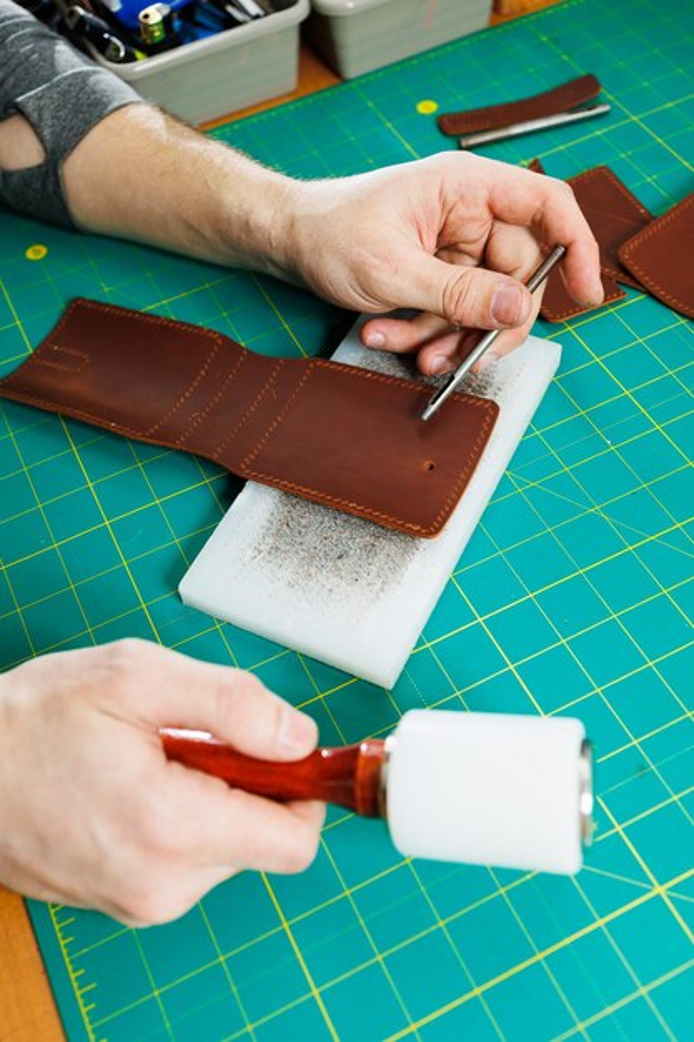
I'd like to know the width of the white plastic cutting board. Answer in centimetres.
Around 9.4 cm, I'd say.
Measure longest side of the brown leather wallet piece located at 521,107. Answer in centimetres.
9.5 cm or so.
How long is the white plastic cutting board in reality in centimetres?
18.7 cm.
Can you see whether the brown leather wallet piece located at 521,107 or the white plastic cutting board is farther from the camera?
The brown leather wallet piece is the more distant one.
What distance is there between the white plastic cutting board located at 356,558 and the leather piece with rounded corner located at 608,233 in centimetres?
Straight line: 24.1 cm.
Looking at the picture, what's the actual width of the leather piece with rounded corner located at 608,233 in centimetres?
Around 7.9 cm across.
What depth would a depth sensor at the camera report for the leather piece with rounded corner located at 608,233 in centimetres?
The leather piece with rounded corner located at 608,233 sits about 75.0 cm away.
